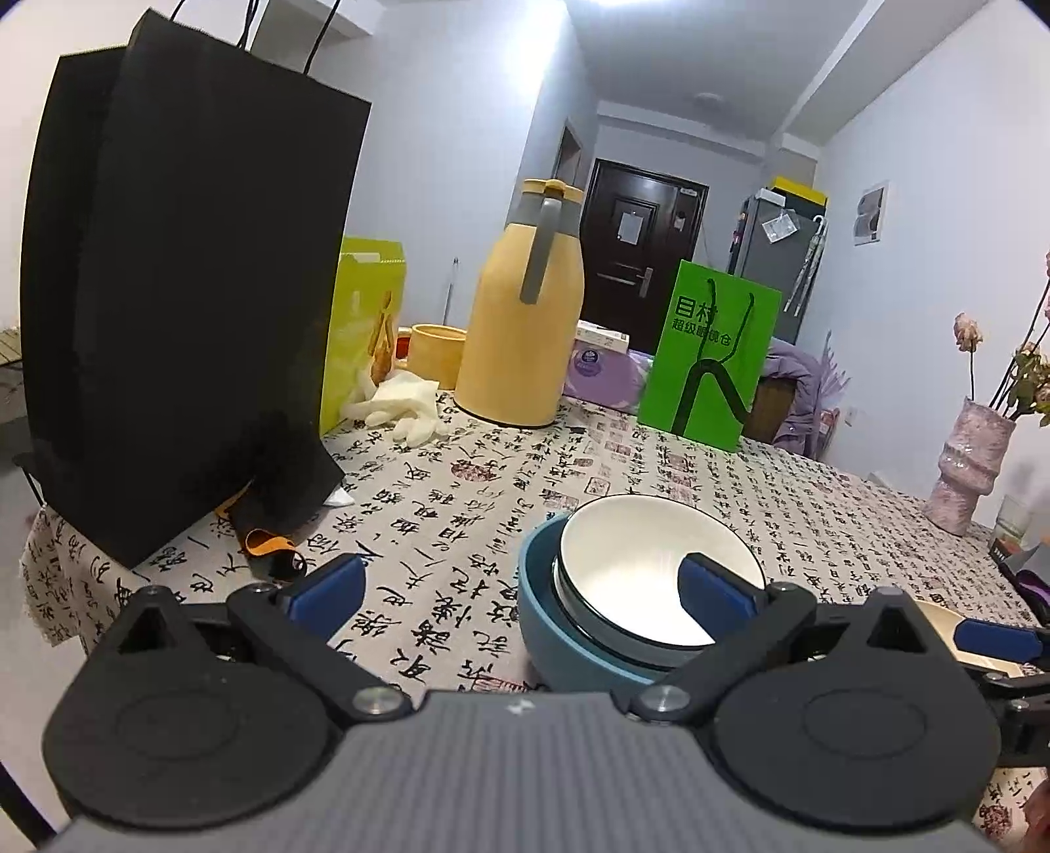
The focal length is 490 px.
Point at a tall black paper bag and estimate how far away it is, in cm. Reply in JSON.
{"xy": [184, 315], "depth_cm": 24.6}
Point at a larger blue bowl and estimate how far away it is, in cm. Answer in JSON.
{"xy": [558, 633], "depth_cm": 19.8}
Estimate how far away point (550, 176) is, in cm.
344.9
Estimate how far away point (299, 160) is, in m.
0.30
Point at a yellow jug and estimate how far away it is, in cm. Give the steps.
Location: (522, 322)
Edges: (475, 290), (580, 314)
Span in pixels = √((580 − 475)² + (314 − 290)²) = 108 px
Actual span ≈ 14.1 cm
Depth = focal length × actual span / span in pixels = 490 × 14.1 / 108 = 64.0 cm
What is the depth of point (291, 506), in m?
0.33
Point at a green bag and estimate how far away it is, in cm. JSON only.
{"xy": [712, 357], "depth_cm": 74.2}
